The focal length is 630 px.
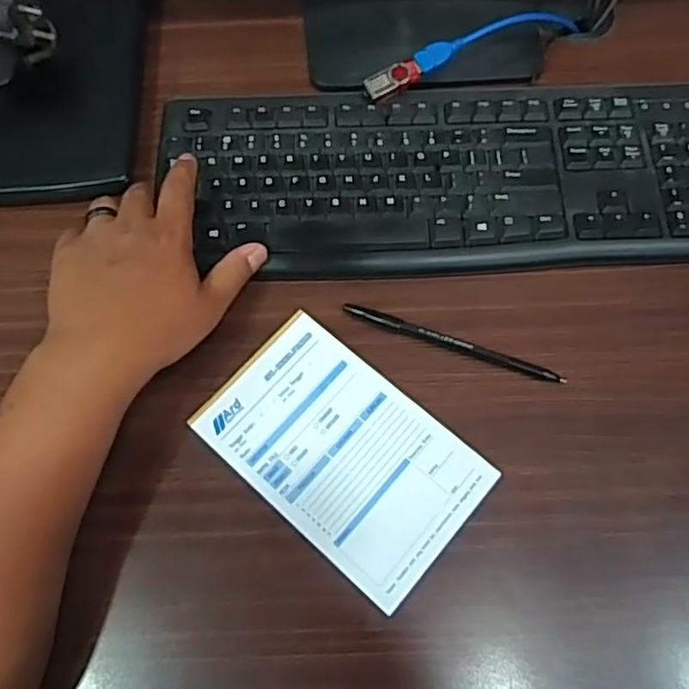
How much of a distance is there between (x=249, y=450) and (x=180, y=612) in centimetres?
10.5

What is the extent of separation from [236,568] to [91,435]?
129 mm

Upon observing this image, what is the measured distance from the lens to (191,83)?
52.3 centimetres

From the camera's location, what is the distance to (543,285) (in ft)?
1.41

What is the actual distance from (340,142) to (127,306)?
209 mm

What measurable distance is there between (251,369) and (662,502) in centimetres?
27.1

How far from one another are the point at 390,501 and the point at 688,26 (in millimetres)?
472

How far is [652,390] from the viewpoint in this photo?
0.42 metres

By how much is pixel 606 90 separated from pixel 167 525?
44.6 centimetres

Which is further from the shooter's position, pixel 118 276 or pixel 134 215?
pixel 134 215

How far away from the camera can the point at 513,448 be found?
0.40 meters

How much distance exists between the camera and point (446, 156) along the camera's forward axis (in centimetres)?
46.3

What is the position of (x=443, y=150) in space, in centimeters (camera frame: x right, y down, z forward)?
(7.3, -14.2, 46.4)

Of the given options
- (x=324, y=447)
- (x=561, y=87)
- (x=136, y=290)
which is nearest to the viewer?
(x=136, y=290)

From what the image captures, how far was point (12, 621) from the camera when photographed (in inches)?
12.18

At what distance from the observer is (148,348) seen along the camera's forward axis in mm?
358

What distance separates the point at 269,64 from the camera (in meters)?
0.53

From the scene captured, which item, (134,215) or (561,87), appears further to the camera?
(561,87)

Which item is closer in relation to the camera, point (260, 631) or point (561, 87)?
point (260, 631)

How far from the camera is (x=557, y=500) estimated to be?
15.54 inches

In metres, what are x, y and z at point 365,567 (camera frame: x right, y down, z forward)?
(0.012, 0.129, 0.366)

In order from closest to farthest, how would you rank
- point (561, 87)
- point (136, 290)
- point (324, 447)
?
point (136, 290) → point (324, 447) → point (561, 87)

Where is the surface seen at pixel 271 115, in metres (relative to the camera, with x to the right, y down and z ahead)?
(-0.055, -0.173, 0.478)
